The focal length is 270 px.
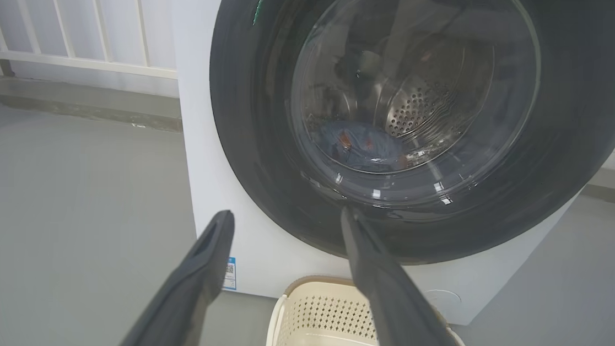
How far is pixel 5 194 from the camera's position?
27.87 inches

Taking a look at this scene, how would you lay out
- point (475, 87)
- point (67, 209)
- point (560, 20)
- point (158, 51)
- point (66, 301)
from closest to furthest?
point (560, 20) → point (475, 87) → point (66, 301) → point (67, 209) → point (158, 51)

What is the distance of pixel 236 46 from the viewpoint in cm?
27.7

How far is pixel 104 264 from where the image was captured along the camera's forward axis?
59.0cm

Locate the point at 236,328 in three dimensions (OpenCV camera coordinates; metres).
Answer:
(-0.139, 0.304, 0.523)

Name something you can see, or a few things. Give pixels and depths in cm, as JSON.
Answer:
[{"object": "white railing", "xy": [65, 30], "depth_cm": 93.1}]

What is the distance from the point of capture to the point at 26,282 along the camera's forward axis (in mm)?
519

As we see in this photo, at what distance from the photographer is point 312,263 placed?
0.496 metres

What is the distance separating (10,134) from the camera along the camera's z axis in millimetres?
962

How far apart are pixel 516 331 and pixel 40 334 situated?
37.32 inches

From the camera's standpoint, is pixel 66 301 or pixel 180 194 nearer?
pixel 66 301

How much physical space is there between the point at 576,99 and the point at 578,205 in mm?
1117

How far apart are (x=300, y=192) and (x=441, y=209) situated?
201 mm

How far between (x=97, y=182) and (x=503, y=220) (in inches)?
40.60

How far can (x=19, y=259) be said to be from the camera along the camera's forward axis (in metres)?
0.557

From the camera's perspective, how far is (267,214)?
400 mm

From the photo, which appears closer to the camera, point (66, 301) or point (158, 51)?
point (66, 301)

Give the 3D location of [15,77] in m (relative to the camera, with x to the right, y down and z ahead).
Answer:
(-1.327, -0.432, 1.088)
